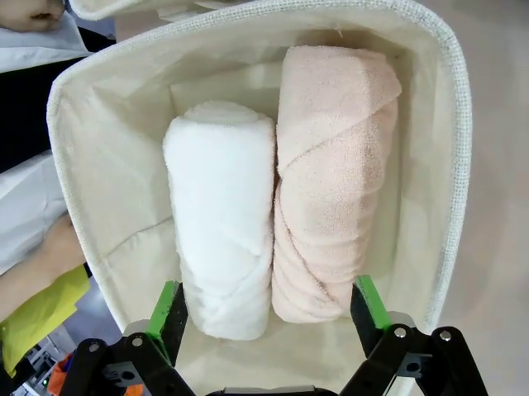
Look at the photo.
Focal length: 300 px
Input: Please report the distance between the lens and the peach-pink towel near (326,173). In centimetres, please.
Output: about 17.8 centimetres
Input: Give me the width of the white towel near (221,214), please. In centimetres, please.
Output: about 6.9 centimetres
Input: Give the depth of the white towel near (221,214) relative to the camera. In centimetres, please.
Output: about 19.7 centimetres
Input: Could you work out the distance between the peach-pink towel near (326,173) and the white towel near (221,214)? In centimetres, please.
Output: about 7.3 centimetres
